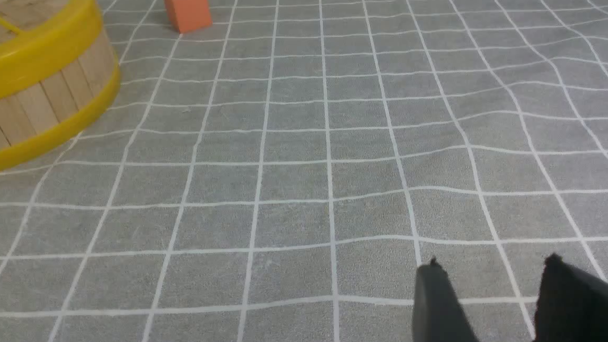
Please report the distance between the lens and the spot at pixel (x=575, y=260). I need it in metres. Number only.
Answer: 0.275
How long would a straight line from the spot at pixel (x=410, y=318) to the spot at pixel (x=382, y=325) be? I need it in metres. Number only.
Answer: 0.016
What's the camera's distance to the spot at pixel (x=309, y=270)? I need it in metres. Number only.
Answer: 0.281
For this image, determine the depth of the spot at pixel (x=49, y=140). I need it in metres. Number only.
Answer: 0.378
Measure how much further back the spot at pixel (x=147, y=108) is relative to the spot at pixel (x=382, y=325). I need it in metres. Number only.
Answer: 0.174
